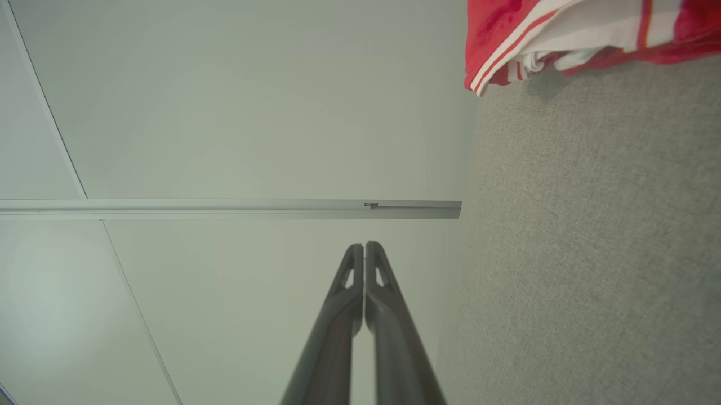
The camera is separated from point (164,368) by 38.9 inches.
Measured from the camera, point (631,17) is 4.2 inches away.
Of point (55,236) and point (530,293), the one nearer the lens is point (530,293).
The offset in depth of point (399,61) relative to point (520,178) is 14.1 inches.
